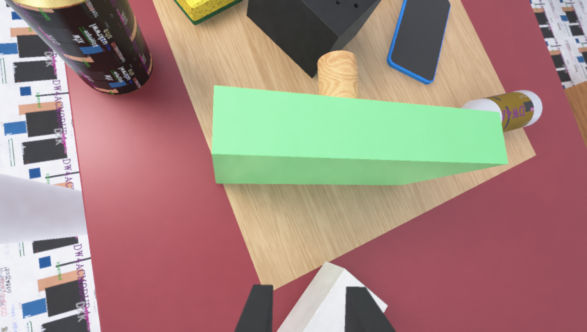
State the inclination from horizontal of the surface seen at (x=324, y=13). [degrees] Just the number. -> 0
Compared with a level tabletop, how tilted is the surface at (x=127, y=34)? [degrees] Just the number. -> 90
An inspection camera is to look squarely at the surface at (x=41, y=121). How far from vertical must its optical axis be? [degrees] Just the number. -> 0
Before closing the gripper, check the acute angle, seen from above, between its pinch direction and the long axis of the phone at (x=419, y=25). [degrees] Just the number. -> 72
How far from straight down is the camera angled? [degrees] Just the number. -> 18
